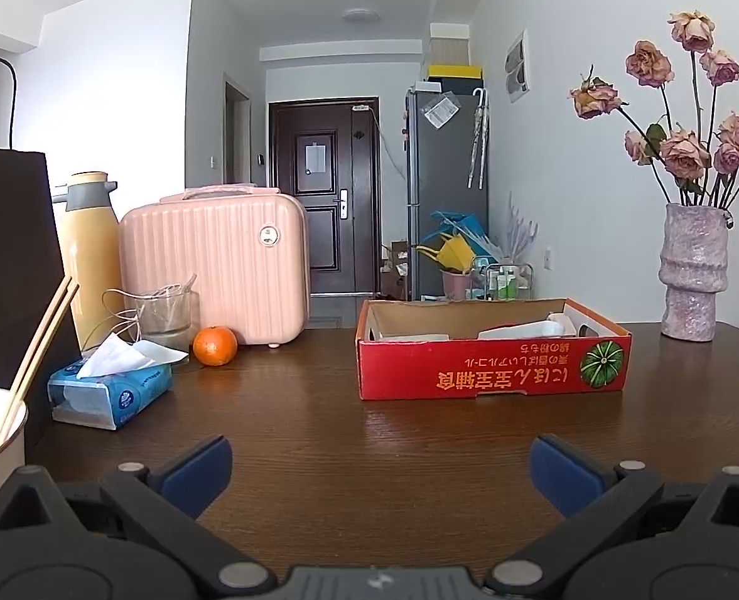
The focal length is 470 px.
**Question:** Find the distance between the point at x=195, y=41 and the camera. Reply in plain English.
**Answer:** Maybe 267.9 centimetres.

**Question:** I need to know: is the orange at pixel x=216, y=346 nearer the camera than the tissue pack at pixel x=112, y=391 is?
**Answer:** No.

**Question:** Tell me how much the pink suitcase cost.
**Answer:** Can't tell from the photo.

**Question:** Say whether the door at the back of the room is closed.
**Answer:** Yes, it's closed.

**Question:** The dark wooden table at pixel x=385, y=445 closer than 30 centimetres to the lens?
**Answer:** No.

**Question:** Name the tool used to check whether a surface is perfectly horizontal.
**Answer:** A spirit level.

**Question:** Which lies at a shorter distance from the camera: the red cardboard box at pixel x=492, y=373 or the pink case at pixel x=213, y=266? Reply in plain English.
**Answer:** The red cardboard box is closest.

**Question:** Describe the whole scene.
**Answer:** A dark wooden table holds several household items, including a pink suitcase, an orange, a pack of tissues and an open red box. A textured vase of pink flowers stands on the right. Behind the table, a room leads back to a dark door, with a tall grey refrigerator beside it.

